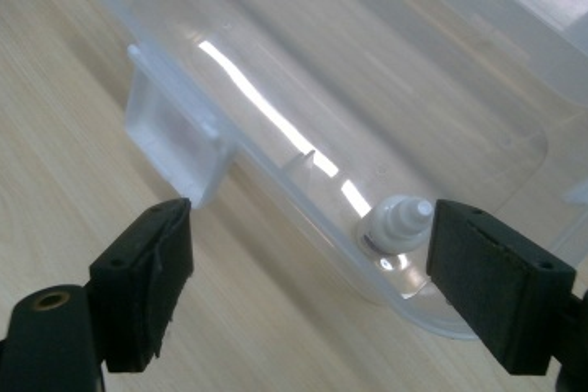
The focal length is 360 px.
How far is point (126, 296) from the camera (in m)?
0.066
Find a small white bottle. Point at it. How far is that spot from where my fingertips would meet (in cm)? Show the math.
Where the fingertips would meet: pixel (304, 223), depth: about 11.2 cm
Small white bottle: pixel (394, 229), depth: about 17.0 cm
Forward = object depth - fingertip depth = 17.0 - 11.2 = 5.8 cm
Right of the fingertips: about 4.8 cm
Down from the fingertips: about 0.7 cm
Straight-line distance = sqrt(forward^2 + right^2 + down^2) = sqrt(5.8^2 + 4.8^2 + 0.7^2) = 7.6 cm
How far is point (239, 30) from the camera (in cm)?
27.2
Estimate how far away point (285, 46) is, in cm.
26.8
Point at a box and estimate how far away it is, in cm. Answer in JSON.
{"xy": [369, 100], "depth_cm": 25.6}
